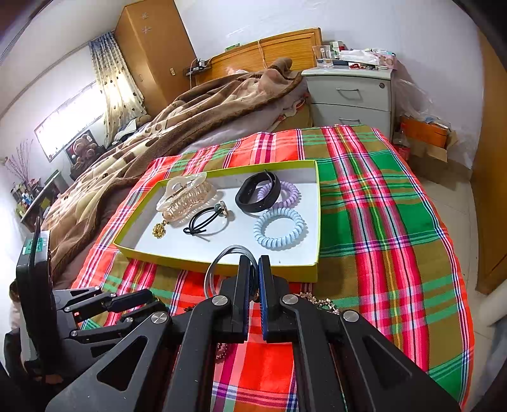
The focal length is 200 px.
Estimate the black wristband @ (245, 192)'s real width, not how big it looks in the image. Measure in centimetres. No need to be exact. Write numbers in words. -> Six centimetres
For my depth test, please say which of the plaid cloth and the brown blanket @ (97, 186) is the farther object. -> The brown blanket
